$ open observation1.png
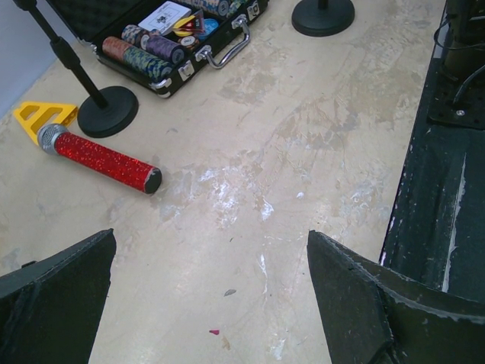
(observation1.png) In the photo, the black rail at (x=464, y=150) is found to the right of the gripper.
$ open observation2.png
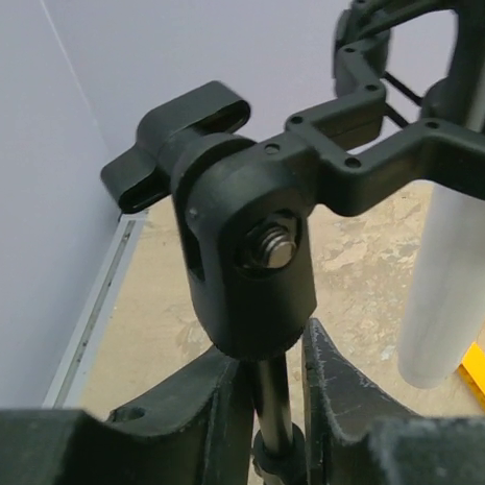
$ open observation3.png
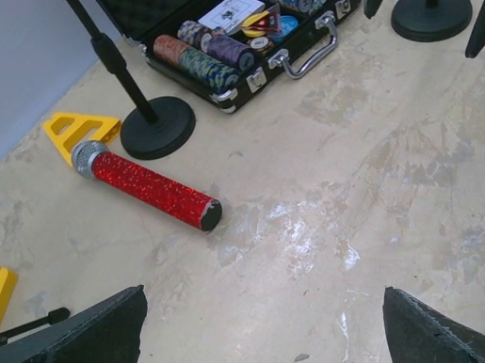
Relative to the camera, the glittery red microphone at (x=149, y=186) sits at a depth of 47.5 cm.
